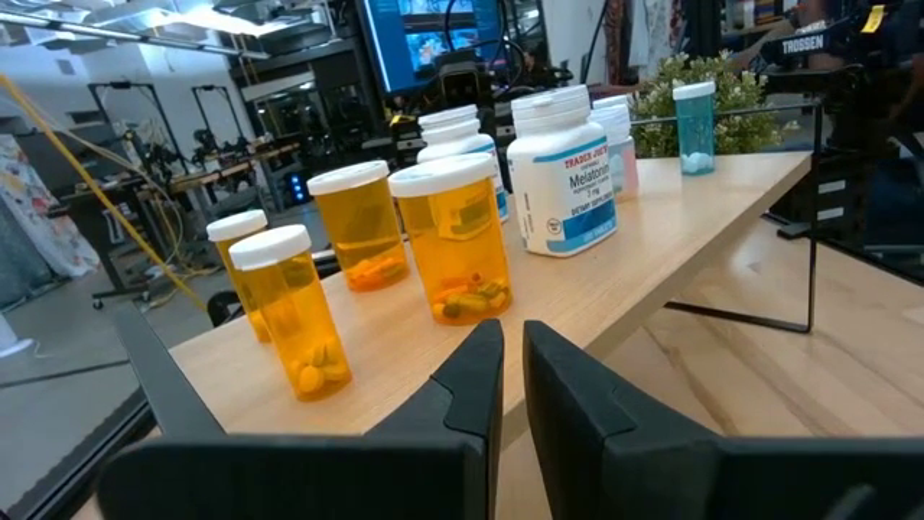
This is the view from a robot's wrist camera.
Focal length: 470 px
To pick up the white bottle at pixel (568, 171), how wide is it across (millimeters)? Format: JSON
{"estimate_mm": 52}
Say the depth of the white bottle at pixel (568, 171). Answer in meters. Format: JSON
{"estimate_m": 0.240}
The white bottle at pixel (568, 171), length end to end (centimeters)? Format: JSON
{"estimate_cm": 8.5}
